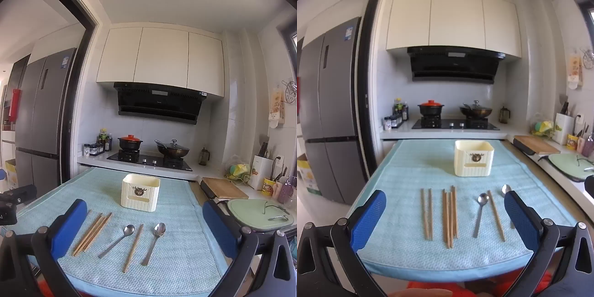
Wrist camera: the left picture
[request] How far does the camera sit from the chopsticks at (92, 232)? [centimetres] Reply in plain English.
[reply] The camera sees the chopsticks at (92, 232) at a depth of 37.8 cm.
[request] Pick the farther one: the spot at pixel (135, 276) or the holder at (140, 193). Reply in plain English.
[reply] Depth comparison of the spot at pixel (135, 276) and the holder at (140, 193): the farther is the holder at (140, 193).
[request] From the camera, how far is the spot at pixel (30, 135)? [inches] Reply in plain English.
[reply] The distance between the lens and the spot at pixel (30, 135) is 42.9 in.
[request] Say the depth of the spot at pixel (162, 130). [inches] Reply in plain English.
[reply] The estimated depth of the spot at pixel (162, 130) from the camera is 63.6 in.
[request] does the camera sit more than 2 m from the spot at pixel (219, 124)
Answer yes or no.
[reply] no
